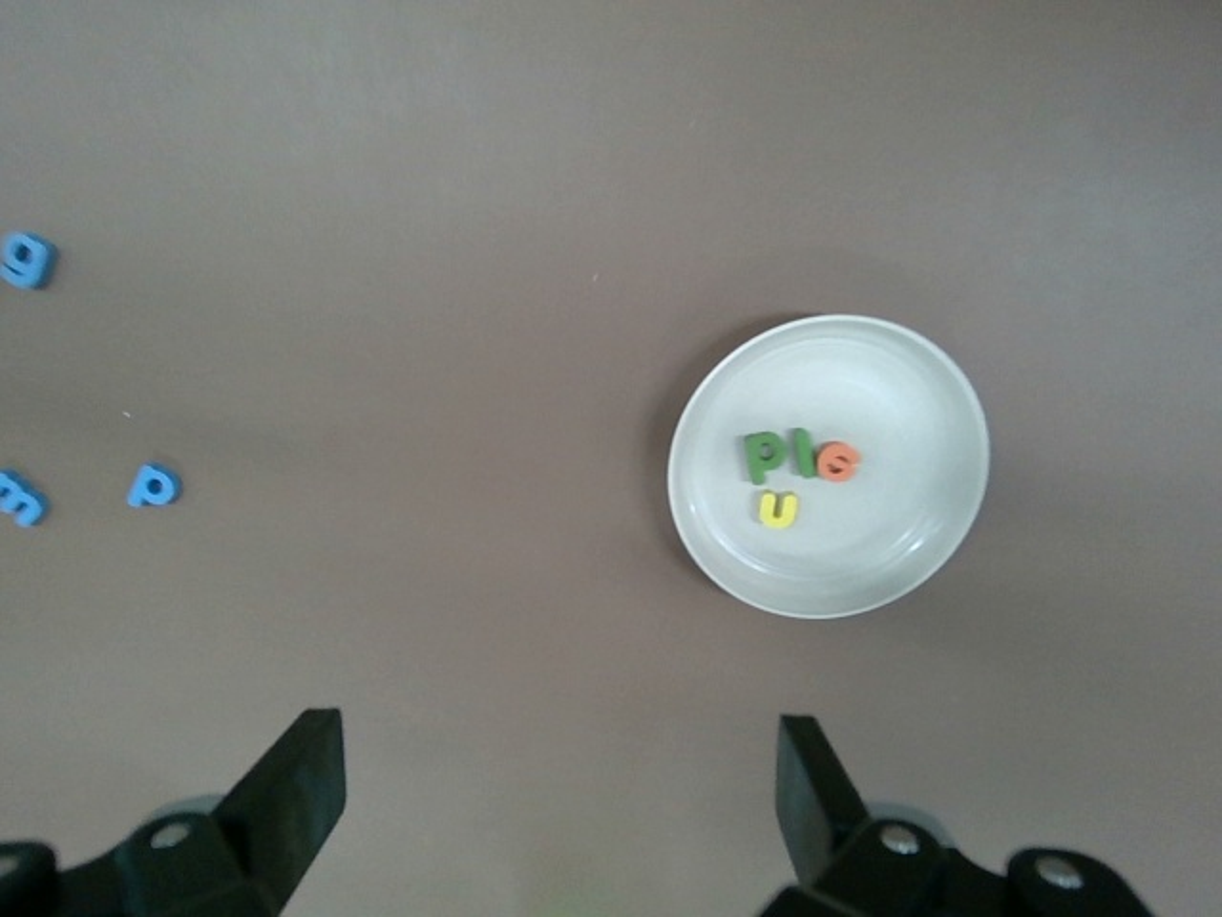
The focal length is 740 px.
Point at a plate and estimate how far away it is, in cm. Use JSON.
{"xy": [860, 383], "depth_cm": 46.4}
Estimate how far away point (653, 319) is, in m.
0.459
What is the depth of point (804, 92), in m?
0.420
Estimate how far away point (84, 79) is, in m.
0.427
